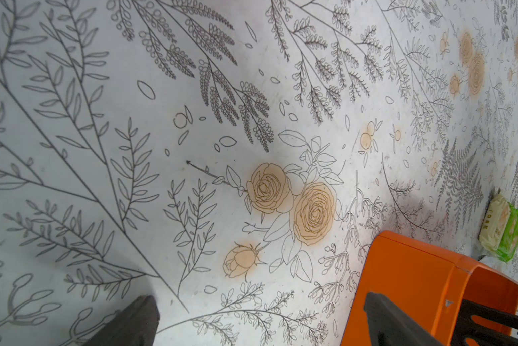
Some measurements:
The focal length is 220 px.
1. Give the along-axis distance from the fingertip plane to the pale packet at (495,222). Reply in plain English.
19.1 centimeters ahead.
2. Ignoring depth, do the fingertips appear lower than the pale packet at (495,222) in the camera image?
Yes.
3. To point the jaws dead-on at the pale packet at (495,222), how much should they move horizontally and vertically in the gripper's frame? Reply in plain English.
You'd move 33.9 centimeters to the right and 10.9 centimeters down.
